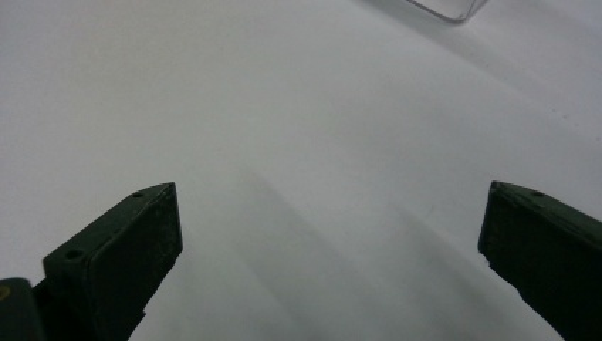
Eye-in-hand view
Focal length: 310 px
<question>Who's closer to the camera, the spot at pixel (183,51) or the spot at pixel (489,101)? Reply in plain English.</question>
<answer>The spot at pixel (489,101) is closer to the camera.</answer>
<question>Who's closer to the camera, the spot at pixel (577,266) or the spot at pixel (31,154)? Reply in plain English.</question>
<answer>The spot at pixel (577,266) is closer to the camera.</answer>
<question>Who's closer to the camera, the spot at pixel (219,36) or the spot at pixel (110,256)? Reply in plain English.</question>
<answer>The spot at pixel (110,256) is closer to the camera.</answer>
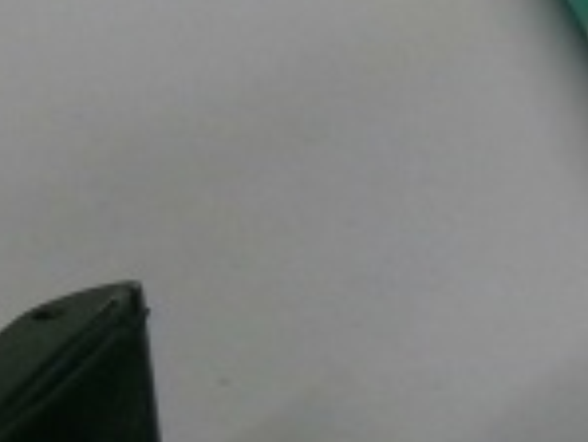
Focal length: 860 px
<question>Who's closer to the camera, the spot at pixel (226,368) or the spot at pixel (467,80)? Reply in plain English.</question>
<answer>The spot at pixel (226,368) is closer to the camera.</answer>
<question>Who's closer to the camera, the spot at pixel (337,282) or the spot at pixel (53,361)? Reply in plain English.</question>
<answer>The spot at pixel (53,361) is closer to the camera.</answer>
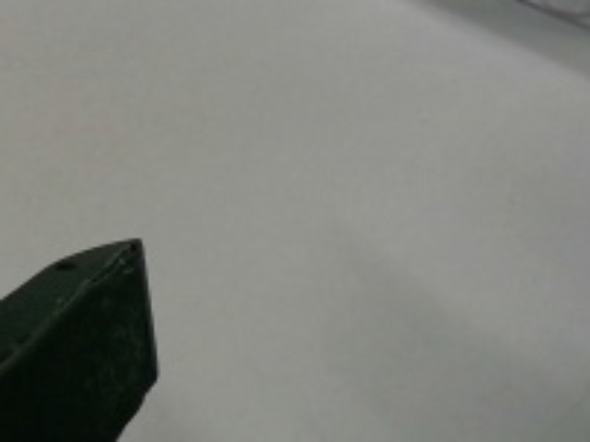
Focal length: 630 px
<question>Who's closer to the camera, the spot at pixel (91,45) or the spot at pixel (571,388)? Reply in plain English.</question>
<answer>The spot at pixel (571,388) is closer to the camera.</answer>
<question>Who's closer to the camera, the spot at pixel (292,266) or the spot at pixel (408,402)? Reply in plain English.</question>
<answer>The spot at pixel (408,402) is closer to the camera.</answer>
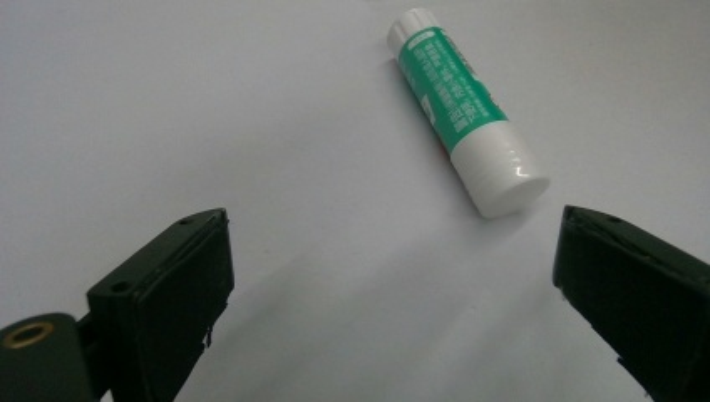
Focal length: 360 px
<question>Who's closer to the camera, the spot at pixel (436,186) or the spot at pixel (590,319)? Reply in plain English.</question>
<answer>The spot at pixel (590,319) is closer to the camera.</answer>
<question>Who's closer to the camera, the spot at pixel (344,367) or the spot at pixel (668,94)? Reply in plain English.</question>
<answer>The spot at pixel (344,367) is closer to the camera.</answer>
